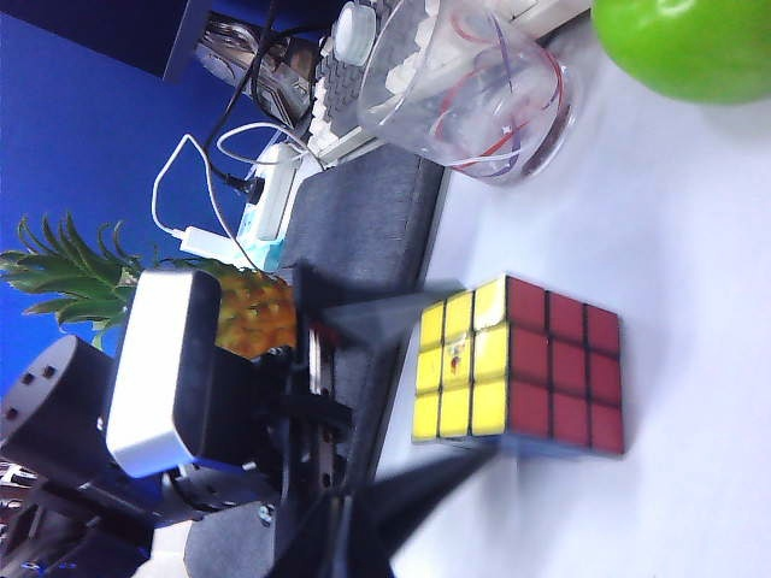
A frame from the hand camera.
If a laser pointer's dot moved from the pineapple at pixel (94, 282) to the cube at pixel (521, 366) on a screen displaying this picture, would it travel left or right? right
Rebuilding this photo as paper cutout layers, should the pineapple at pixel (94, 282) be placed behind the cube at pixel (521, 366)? yes
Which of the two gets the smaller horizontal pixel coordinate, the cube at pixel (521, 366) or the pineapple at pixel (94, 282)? the pineapple
